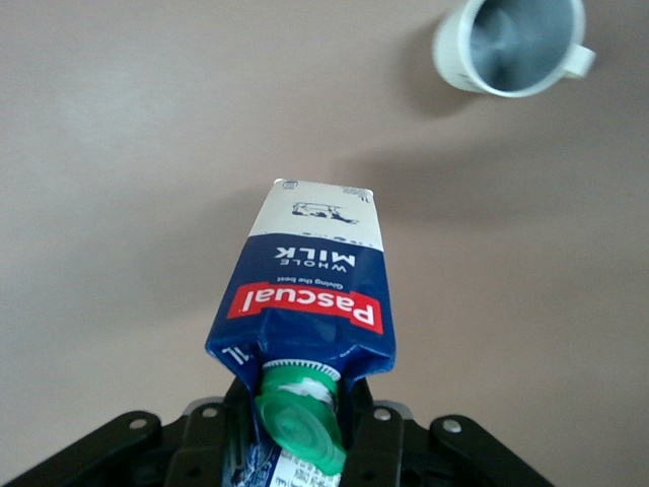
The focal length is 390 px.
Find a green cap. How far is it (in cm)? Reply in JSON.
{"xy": [300, 423], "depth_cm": 12.8}
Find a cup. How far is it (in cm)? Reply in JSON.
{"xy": [503, 48], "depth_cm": 35.7}
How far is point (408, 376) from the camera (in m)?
0.515
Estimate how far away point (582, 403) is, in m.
0.529
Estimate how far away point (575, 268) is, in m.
0.449
